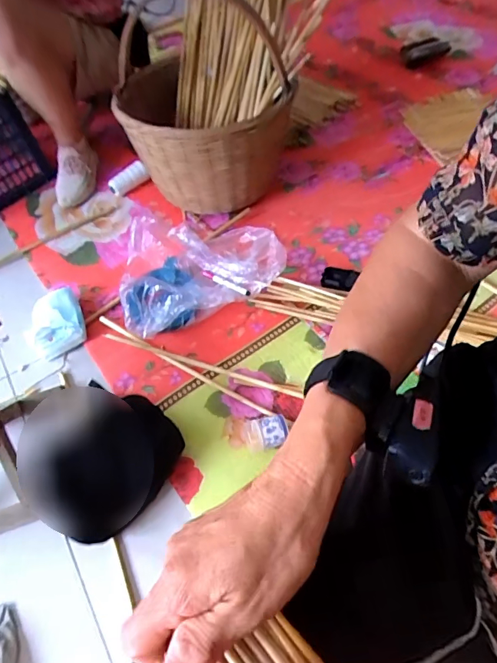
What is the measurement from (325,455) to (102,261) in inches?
36.51

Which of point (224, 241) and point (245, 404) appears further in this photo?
point (224, 241)

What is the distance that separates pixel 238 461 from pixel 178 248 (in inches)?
18.49

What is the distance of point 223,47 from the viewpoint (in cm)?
157.8

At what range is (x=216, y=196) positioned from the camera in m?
1.096

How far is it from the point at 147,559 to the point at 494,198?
26.74 inches

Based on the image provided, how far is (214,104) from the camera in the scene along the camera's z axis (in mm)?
1861

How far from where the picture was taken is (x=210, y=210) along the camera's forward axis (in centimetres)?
114.0

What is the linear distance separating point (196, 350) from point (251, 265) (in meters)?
0.204

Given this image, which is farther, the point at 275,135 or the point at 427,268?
the point at 275,135

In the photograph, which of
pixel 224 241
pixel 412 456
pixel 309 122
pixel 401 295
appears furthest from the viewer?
pixel 309 122

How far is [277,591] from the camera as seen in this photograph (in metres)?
0.231

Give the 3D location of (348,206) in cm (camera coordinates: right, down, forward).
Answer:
(26.9, -33.6, 120.8)

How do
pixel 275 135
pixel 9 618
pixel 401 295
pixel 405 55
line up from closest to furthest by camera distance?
pixel 401 295
pixel 9 618
pixel 275 135
pixel 405 55

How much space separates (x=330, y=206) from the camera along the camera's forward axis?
120.0 cm

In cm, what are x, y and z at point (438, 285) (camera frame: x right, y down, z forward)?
(14.2, -3.4, 33.6)

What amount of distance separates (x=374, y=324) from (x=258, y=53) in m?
1.270

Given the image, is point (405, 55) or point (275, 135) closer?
point (275, 135)

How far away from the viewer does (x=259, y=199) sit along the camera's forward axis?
3.895 feet

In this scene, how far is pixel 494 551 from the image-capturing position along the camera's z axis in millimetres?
280

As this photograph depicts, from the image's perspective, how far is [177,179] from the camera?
3.325 feet

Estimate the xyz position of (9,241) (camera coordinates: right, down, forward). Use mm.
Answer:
(-589, -221, 1101)

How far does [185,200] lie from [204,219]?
3.19 inches
